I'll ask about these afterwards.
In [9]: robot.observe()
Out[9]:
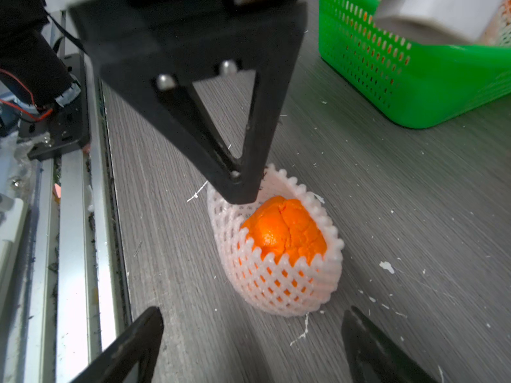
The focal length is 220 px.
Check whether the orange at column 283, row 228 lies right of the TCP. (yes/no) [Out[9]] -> Yes
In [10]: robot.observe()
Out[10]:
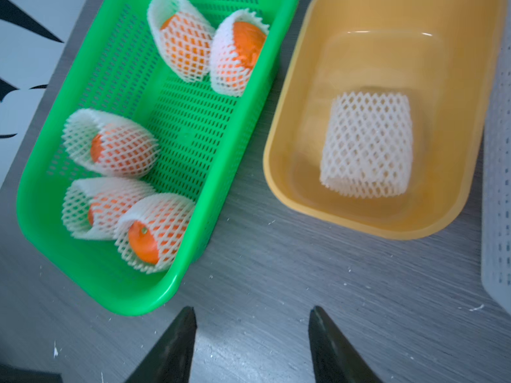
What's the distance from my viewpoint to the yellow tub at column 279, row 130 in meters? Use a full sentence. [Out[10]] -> The yellow tub at column 279, row 130 has a depth from the camera of 0.224 m.
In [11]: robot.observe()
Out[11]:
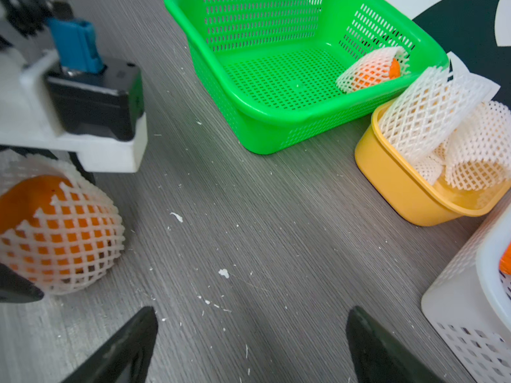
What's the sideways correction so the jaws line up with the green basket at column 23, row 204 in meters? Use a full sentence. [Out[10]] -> The lateral move that lines the hand up with the green basket at column 23, row 204 is 0.291 m to the left.
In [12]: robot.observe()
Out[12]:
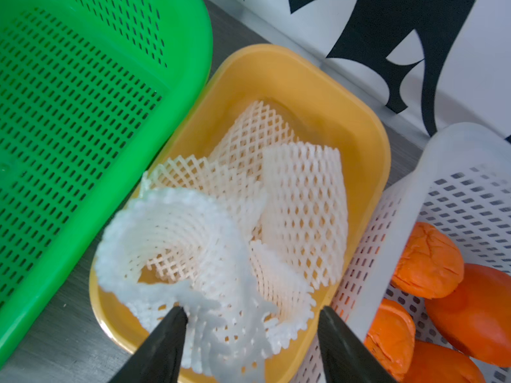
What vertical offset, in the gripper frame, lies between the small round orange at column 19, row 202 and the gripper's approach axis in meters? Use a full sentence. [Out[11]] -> To line the gripper up with the small round orange at column 19, row 202 in its own frame, it must move 0.018 m up.
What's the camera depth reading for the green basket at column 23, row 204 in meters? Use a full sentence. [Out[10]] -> Seen from the camera, the green basket at column 23, row 204 lies at a depth of 0.271 m.
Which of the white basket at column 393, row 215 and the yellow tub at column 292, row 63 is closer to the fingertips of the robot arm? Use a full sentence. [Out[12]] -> Between the yellow tub at column 292, row 63 and the white basket at column 393, row 215, the end-of-arm tool is nearest to the white basket.
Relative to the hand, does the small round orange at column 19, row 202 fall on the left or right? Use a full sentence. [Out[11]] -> To center on the small round orange at column 19, row 202, the arm must translate left.
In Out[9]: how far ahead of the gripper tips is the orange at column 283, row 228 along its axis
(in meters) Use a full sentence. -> Along the gripper's pointing direction, the orange at column 283, row 228 lies ahead of the fingertips by 0.037 m.
